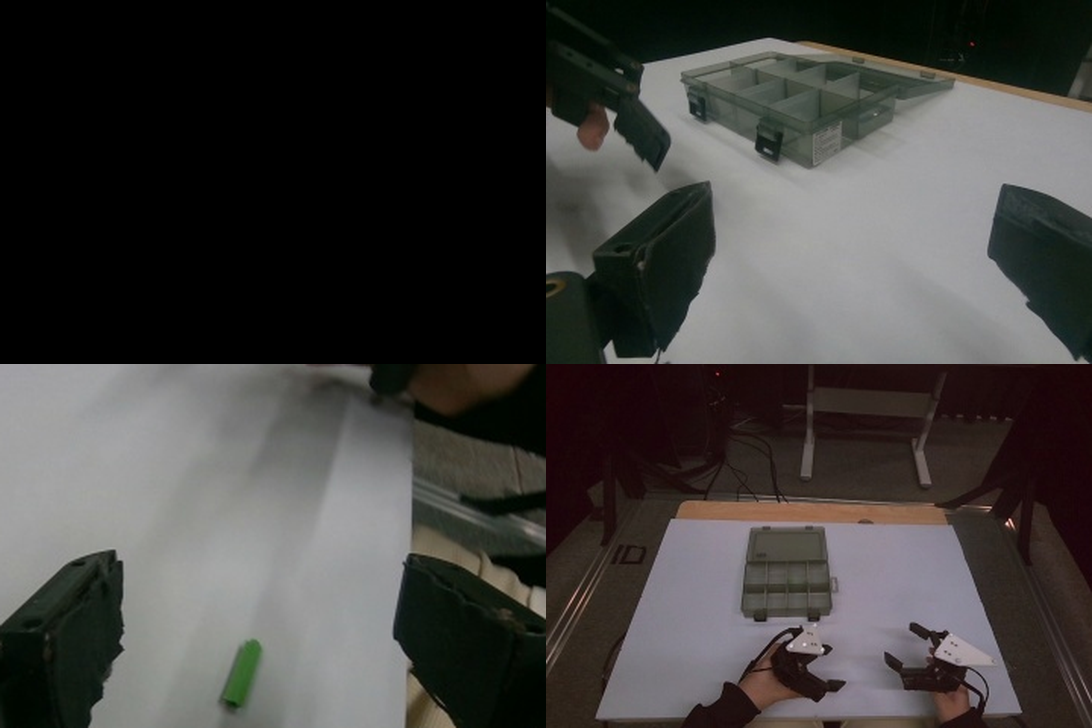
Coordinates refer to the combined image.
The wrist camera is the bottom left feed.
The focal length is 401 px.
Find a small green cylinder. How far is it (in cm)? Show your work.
Location: (243, 673)
Opposite edges: (229, 709), (254, 640)
Apparent span = √((254 - 229)² + (709 - 640)²) = 73 px
Actual span ≈ 2.6 cm
Distance from the camera = focal length · actual span / apparent span = 401 · 2.6 / 73 = 14.3 cm
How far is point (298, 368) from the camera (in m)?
0.272
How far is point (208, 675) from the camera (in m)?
0.144
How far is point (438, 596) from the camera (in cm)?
8.6
